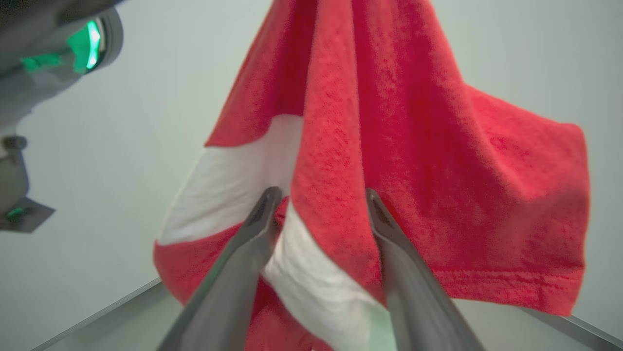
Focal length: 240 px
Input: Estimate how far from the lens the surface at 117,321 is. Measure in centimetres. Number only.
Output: 53.9
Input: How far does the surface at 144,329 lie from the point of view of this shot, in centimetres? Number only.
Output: 53.1
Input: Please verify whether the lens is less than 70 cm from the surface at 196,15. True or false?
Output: true
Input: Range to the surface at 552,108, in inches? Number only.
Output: 16.2
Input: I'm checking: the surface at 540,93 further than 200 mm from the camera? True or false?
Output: true
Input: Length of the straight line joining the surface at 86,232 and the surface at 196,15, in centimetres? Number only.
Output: 45.0
